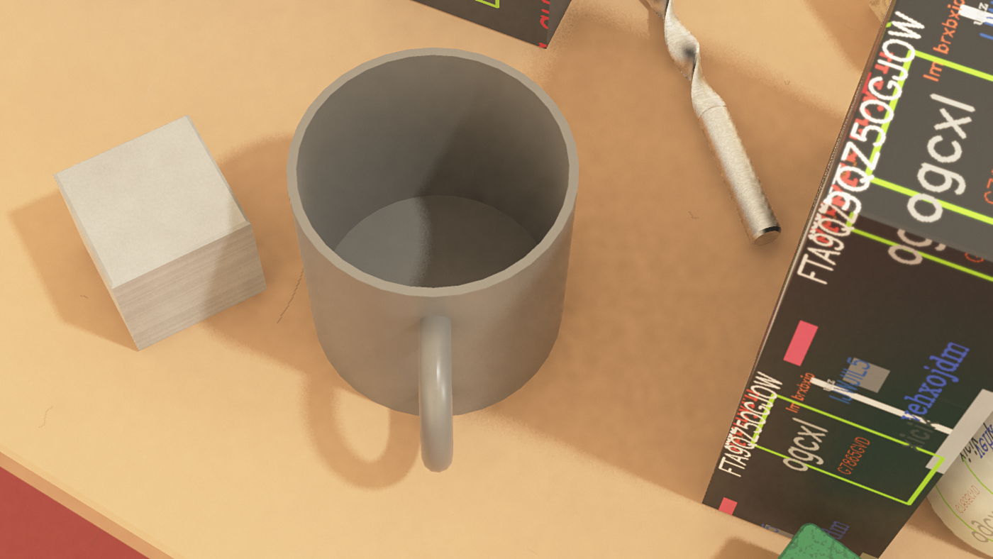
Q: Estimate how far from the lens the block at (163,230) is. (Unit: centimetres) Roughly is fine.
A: Roughly 52 centimetres from the viewpoint.
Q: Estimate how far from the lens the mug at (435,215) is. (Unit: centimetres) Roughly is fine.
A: Roughly 57 centimetres from the viewpoint.
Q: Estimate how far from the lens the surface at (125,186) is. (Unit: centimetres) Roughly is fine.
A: Roughly 52 centimetres from the viewpoint.
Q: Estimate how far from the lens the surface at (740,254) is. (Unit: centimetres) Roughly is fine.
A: Roughly 57 centimetres from the viewpoint.
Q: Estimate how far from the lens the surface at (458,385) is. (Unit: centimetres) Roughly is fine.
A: Roughly 52 centimetres from the viewpoint.
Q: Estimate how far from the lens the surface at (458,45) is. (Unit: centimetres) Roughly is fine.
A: Roughly 61 centimetres from the viewpoint.
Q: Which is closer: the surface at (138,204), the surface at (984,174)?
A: The surface at (984,174) is in front.
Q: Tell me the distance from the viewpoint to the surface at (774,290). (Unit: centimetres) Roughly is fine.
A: 57 centimetres or so.
